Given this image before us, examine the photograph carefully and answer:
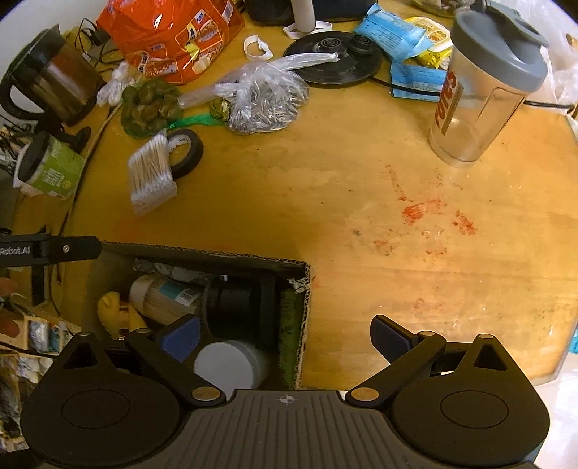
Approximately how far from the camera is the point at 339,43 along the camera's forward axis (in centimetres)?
29.9

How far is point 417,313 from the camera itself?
24.4 centimetres

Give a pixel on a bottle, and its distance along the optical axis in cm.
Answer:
(163, 294), 24.4 cm

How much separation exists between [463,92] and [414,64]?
21.1 centimetres

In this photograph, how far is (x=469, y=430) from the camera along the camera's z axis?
0.121 ft

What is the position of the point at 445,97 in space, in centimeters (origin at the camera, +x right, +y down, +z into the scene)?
(15.7, -15.3, 20.1)

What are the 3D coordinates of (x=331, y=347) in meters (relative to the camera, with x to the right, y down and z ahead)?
(0.044, 0.094, 0.254)

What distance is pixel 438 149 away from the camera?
0.265 m

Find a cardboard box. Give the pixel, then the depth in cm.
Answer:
[202, 257], 22.8 cm

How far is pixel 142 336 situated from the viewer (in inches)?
3.27

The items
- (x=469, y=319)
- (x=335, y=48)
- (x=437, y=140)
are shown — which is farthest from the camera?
(x=335, y=48)

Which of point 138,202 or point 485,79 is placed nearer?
point 485,79

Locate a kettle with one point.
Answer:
(47,78)

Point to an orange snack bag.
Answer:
(173, 36)

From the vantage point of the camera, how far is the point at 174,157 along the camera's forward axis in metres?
0.347

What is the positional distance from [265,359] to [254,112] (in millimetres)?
279

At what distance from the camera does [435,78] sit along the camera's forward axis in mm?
284

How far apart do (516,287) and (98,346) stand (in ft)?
1.172

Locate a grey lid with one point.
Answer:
(224, 366)

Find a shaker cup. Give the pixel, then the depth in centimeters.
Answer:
(481, 94), 15.5 centimeters

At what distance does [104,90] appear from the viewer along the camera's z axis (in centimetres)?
38.0

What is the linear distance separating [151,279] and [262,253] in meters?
0.122

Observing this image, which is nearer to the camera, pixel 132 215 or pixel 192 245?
pixel 192 245
